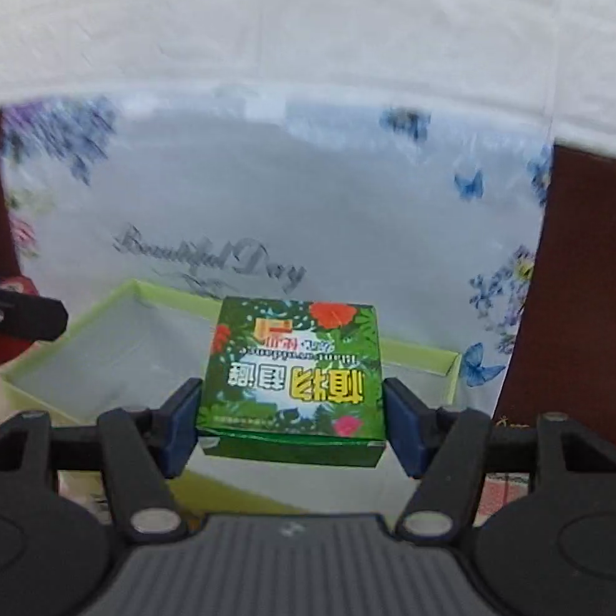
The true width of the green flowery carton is 2.0 inches.
